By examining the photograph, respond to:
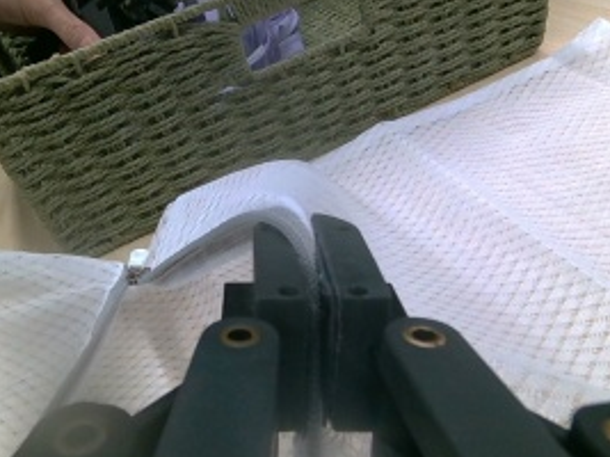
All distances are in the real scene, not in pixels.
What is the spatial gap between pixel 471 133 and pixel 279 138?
0.405 feet

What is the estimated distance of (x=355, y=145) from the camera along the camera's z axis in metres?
0.338

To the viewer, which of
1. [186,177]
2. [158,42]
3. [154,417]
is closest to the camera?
[154,417]

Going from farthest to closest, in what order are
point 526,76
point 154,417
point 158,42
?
point 526,76
point 158,42
point 154,417

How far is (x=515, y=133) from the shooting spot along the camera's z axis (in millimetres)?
325

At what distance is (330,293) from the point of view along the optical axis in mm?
83

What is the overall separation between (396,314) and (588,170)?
257 millimetres

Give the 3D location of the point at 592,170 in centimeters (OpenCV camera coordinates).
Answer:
(15.9, -3.2, 29.0)

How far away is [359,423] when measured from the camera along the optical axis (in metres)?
0.081

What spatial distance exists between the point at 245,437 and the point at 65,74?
249mm

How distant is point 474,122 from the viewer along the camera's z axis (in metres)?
0.339

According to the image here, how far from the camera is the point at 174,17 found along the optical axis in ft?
0.839

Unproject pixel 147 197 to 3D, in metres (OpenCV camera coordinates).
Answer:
(-0.099, -0.019, 0.302)

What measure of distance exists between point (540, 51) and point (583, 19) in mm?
57

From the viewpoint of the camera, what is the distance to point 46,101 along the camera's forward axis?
0.813ft

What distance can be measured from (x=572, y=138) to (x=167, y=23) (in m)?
0.245

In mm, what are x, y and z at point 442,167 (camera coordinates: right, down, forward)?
(82, -37, 311)

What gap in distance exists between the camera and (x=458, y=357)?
0.067 meters

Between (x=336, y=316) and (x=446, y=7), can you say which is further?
(x=446, y=7)

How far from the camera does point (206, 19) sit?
264mm

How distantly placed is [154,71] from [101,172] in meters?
0.067

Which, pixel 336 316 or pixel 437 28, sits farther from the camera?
pixel 437 28
